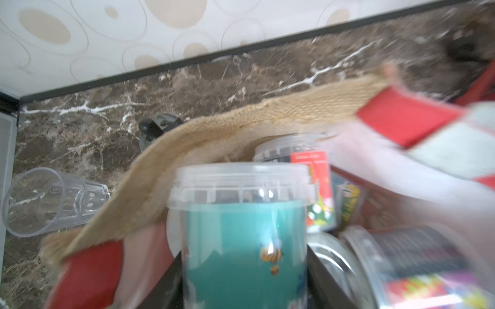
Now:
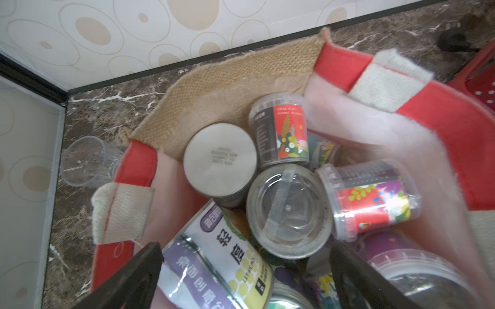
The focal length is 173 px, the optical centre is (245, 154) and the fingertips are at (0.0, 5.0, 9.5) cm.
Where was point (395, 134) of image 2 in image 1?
[455, 196]
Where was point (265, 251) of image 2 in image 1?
out of view
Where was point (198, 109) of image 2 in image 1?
[185, 161]
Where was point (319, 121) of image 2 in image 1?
[341, 159]
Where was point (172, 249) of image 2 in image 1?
out of view
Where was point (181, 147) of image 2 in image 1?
[161, 210]
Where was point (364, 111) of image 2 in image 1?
[418, 168]
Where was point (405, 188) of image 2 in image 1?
[475, 276]
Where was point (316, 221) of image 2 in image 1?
out of view
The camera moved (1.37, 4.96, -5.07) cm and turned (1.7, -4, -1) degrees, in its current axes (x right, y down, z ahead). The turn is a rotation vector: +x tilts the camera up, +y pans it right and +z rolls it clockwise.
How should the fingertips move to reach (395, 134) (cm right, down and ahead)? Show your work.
Match in image 1: (455, 196)
Lens distortion: small
Corrected for the turn = (455, 196) rotated by (-1.7, 4, 1) degrees = (489, 210)
Parallax in x = 489 − 395 = 94 px
Pixels from centre = 489 − 245 = 244 px
Depth = (focal length × move right − pixels from centre × move ahead) ÷ parallax = (173 × 1.37 − 244 × (-5.07)) ÷ 94 = (237.01 − (-1237.08)) ÷ 94 = 1474.09 ÷ 94 = 15.7 cm
Right of the camera = (x − centre x) × depth ÷ focal length = (395 − 245) × 15.7 ÷ 173 = 13.6 cm
Down from the camera = (y − centre y) × depth ÷ focal length = (134 − 154) × 15.7 ÷ 173 = -1.8 cm
From the fingertips = (right, down, depth) − fingertips = (13.6, -1.8, 15.7) − (0.0, 5.0, 9.5) = (13.6, -6.8, 6.2) cm
Between the fingers? no
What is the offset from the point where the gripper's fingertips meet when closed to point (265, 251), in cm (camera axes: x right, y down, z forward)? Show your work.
Match in image 1: out of view, so can't triangulate
Depth ≈ 16.7 cm
Right of the camera ≈ 2.0 cm
Down from the camera ≈ 8.8 cm
From the fingertips = (right, down, depth) − fingertips = (2.0, 8.8, 16.7) − (0.0, 5.0, 9.5) = (2.0, 3.8, 7.2) cm
Between the fingers? no
